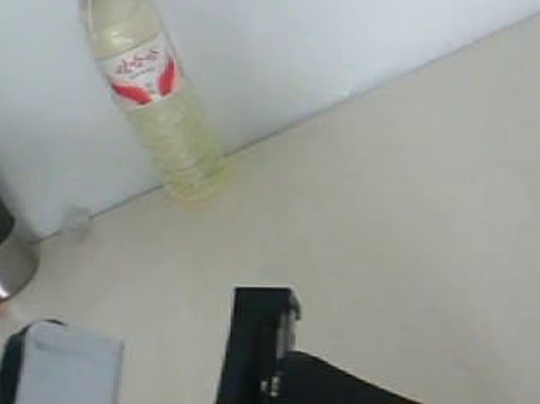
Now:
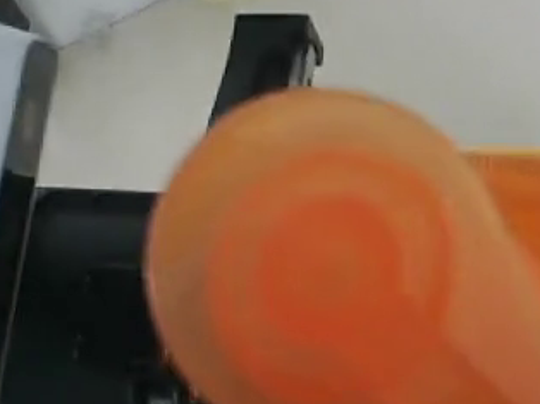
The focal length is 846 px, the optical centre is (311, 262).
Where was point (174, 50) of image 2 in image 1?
[147, 243]
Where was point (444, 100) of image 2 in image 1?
[396, 301]
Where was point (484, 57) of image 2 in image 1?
[429, 262]
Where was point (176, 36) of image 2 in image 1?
[149, 229]
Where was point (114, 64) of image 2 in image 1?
[90, 254]
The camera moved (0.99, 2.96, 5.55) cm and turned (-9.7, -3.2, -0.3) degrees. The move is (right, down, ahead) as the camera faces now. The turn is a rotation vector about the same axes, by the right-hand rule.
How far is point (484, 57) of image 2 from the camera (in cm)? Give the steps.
Same point in image 1: (429, 262)
Lens distortion: small
Corrected for the turn = (429, 262) rotated by (9.7, 3.2, 0.3) degrees = (480, 117)
Disparity in y = 117 - 57 = 60 px
Pixels from centre = 117 - 262 = -145 px
Depth = (focal length * move down - pixels from centre * move ahead) / disparity = (846 * 2.96 - (-145) * 5.55) / 60 = (2504.16 - (-804.75)) / 60 = 3308.91 / 60 = 55.1 cm
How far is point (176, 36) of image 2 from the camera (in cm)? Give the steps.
Same point in image 1: (149, 229)
Lens distortion: small
Corrected for the turn = (149, 229) rotated by (9.7, 3.2, 0.3) degrees = (195, 83)
Disparity in y = 83 - 36 = 47 px
Pixels from centre = 83 - 262 = -179 px
Depth = (focal length * move down - pixels from centre * move ahead) / disparity = (846 * 2.96 - (-179) * 5.55) / 47 = (2504.16 - (-993.45)) / 47 = 3497.61 / 47 = 74.4 cm
